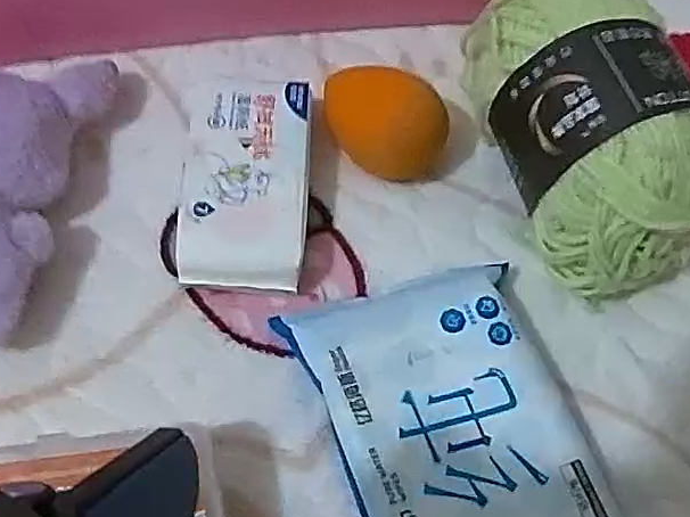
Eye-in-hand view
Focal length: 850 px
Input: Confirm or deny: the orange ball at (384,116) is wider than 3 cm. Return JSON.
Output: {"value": true}
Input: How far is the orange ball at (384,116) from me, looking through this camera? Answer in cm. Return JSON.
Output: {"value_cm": 30.1}
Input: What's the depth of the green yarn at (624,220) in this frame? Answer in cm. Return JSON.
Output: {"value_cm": 27.7}
